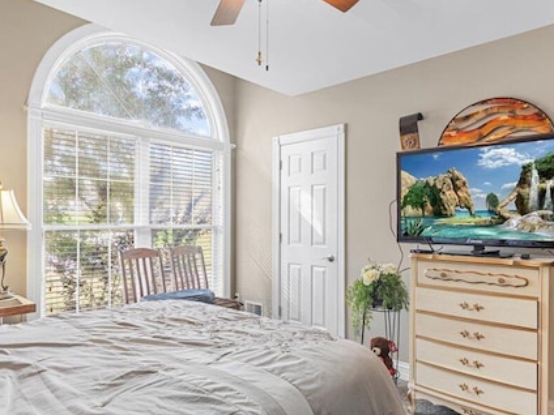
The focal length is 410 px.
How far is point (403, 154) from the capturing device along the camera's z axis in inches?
122

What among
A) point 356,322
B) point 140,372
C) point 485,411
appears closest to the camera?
point 140,372

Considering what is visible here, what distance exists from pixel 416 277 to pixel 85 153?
10.1 feet

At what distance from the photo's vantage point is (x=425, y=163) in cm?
297

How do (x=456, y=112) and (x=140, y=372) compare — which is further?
(x=456, y=112)

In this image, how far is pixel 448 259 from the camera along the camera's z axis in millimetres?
2563

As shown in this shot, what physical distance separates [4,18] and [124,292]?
96.0 inches

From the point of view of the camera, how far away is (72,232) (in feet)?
12.4

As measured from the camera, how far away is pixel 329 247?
3.96 meters

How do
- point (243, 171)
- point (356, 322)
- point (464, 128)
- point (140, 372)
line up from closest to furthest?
point (140, 372), point (464, 128), point (356, 322), point (243, 171)

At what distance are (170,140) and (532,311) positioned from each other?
363cm

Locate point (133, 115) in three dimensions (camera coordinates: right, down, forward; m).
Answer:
(-1.42, -0.92, 4.21)

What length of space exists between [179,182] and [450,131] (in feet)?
9.29

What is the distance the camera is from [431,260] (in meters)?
2.65

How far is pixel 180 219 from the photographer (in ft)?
15.0

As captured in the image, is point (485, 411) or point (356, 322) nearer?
point (485, 411)

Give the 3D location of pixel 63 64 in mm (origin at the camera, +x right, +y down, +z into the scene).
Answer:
(-1884, -1268, 3780)

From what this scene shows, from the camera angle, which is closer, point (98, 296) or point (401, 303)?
point (401, 303)

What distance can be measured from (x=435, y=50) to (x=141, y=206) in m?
3.06

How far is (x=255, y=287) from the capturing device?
15.5 ft

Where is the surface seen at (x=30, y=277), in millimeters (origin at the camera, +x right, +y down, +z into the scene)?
(-2002, 573, 3479)

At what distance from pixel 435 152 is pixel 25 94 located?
330 cm

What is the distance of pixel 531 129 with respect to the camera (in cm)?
268
